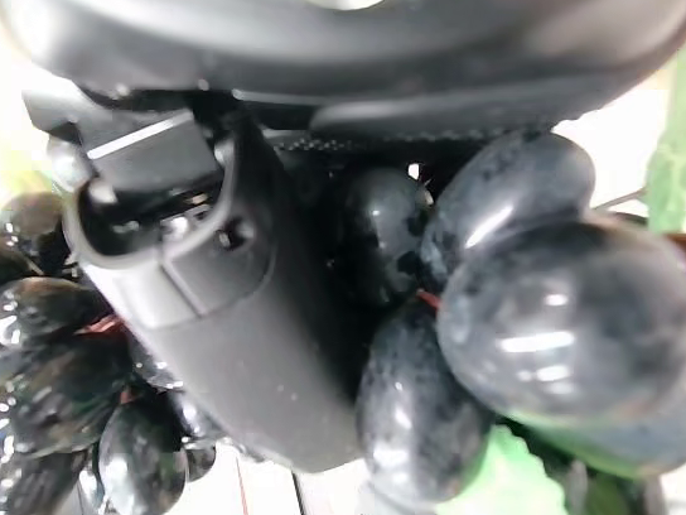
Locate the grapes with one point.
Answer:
[560,321]

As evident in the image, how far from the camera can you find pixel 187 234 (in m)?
0.050

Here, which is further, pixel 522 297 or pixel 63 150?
pixel 63 150

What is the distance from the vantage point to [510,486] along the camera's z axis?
0.212 ft

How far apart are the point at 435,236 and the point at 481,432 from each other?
3.3 centimetres

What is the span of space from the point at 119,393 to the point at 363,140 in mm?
78

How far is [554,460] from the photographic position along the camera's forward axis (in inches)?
2.47

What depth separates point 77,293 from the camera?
82mm

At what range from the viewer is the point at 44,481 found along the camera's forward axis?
0.079 meters

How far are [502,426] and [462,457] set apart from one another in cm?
1.0

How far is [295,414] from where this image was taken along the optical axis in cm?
6.5

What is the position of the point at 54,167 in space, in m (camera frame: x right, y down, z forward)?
(-0.089, -0.028, 0.115)

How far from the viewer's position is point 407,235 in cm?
6.8

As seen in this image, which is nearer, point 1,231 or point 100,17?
point 100,17

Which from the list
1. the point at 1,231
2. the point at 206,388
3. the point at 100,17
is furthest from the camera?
the point at 1,231

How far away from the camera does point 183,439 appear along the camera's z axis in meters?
0.089

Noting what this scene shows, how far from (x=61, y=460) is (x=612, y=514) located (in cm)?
11.3

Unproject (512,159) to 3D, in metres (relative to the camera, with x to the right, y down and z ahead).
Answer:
(0.025, -0.015, 0.058)
